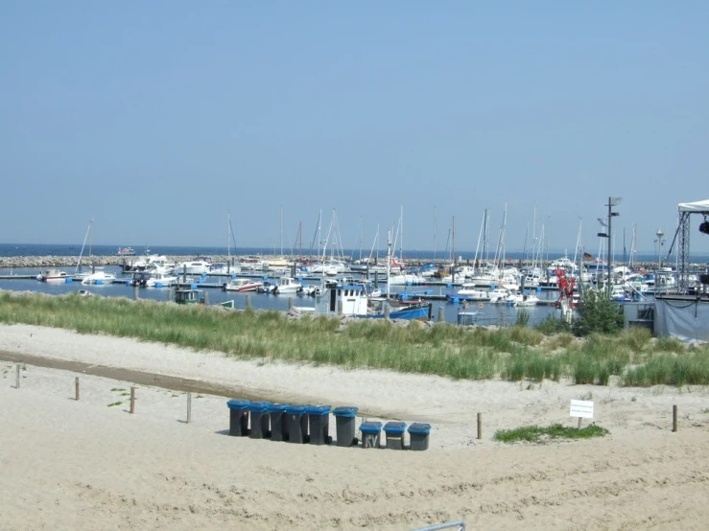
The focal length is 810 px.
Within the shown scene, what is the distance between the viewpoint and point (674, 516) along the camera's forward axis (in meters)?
11.3

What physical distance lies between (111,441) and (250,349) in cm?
1256

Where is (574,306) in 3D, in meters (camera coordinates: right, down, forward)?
(12.26, 2.28, 45.06)

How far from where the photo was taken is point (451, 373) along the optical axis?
23.8 m

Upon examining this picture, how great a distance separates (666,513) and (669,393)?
9653 mm

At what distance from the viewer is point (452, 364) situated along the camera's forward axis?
24188 millimetres

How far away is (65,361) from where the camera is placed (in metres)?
28.7

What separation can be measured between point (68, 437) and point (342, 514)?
7258mm

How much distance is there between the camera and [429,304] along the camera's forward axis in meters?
49.7

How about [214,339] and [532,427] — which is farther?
[214,339]

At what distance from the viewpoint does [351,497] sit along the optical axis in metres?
12.1

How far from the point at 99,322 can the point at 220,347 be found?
8.80m

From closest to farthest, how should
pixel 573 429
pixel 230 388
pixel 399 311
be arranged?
pixel 573 429 < pixel 230 388 < pixel 399 311

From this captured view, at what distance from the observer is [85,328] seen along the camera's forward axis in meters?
34.7

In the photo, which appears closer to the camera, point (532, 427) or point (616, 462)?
point (616, 462)

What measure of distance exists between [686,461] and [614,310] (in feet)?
74.1

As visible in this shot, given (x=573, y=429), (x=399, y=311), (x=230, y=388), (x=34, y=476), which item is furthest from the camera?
(x=399, y=311)

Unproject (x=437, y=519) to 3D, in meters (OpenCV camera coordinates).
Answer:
(1.15, 3.52, 11.20)

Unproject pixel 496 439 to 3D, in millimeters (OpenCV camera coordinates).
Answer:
(2850, 3495, 16203)

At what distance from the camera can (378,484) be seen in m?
12.7

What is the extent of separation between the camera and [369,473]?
43.8 feet

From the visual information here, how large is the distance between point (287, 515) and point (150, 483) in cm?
269

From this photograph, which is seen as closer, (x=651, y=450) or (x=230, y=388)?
(x=651, y=450)
